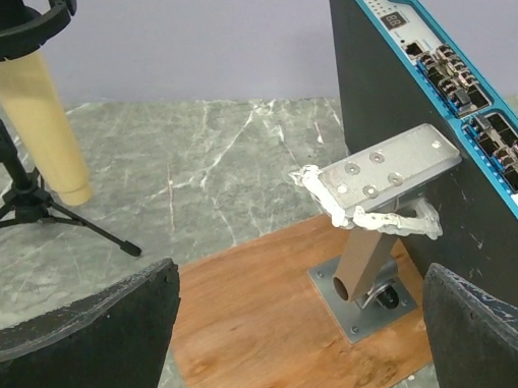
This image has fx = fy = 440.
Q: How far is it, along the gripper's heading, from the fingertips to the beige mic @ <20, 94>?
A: The beige mic @ <20, 94> is 146 millimeters ahead.
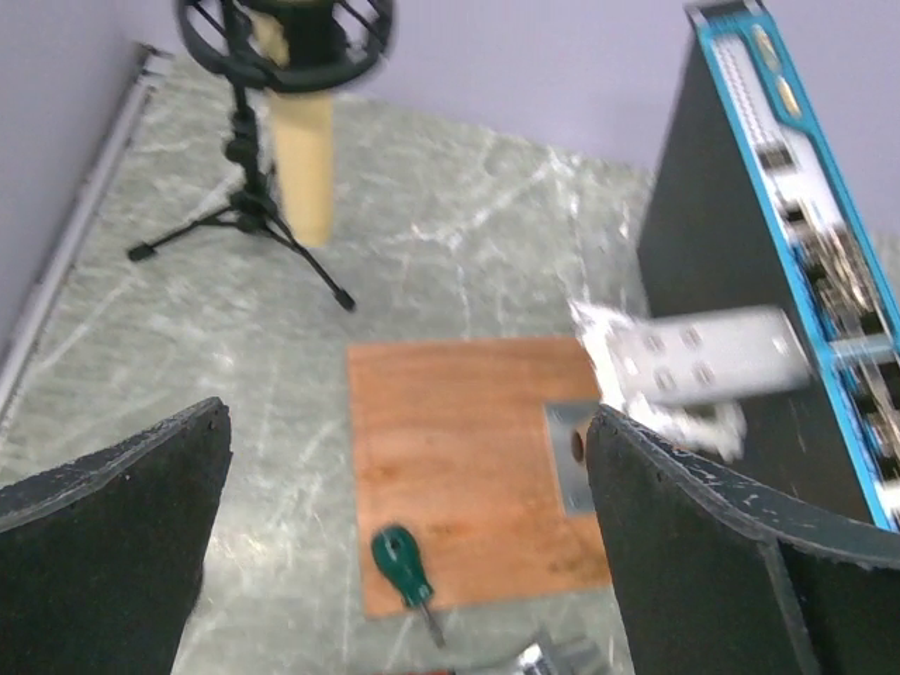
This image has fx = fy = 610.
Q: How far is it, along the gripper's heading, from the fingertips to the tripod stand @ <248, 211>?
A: The tripod stand @ <248, 211> is 320 millimeters ahead.
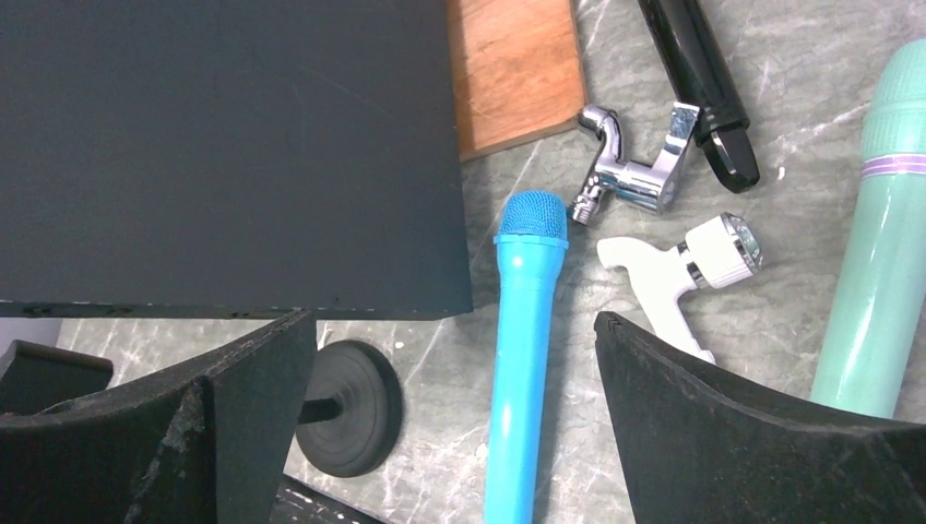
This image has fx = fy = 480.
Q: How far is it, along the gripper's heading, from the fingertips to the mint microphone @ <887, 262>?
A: The mint microphone @ <887, 262> is 61 millimeters ahead.
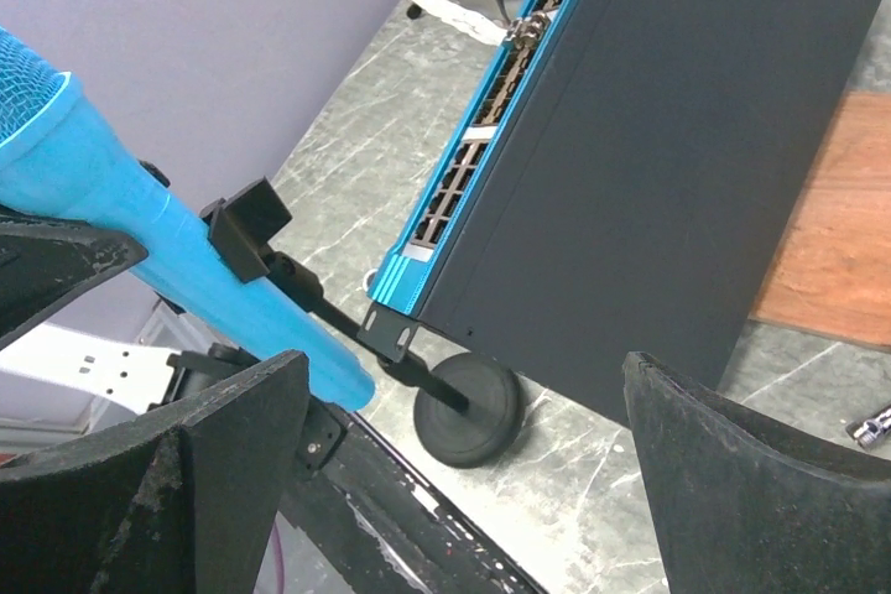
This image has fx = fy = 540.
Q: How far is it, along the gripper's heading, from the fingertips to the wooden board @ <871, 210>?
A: The wooden board @ <871, 210> is 251 millimeters ahead.
